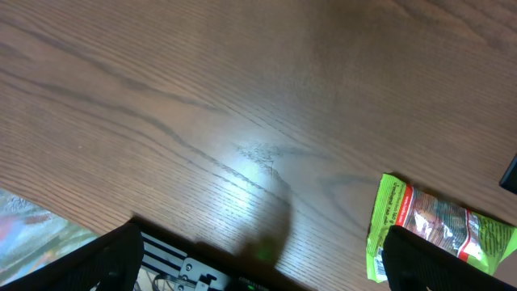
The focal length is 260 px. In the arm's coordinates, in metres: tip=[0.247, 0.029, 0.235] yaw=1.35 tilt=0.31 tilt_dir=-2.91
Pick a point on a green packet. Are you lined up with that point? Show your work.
Green packet: pixel (477, 238)
Going straight down, the gripper lands at: (286, 137)
Offset right in the picture ~ 0.218 m
Offset up in the picture ~ -0.102 m
Picture right, in the arm's axes = (cos(yaw), sin(yaw)) = (cos(1.35), sin(1.35)) = (0.219, 0.976)
Picture up, in the arm's axes = (-sin(yaw), cos(yaw)) = (-0.976, 0.219)
Move = offset right * picture right + offset up * picture up = 0.218 * (0.219, 0.976) + (-0.102) * (-0.976, 0.219) = (0.147, 0.190) m
New position = tip + move = (0.247, 0.029) + (0.147, 0.190) = (0.394, 0.219) m
Length of the move = sqrt(0.147**2 + 0.190**2) = 0.240 m
Lined up (within 0.02 m)? 0.240 >= 0.02, so no
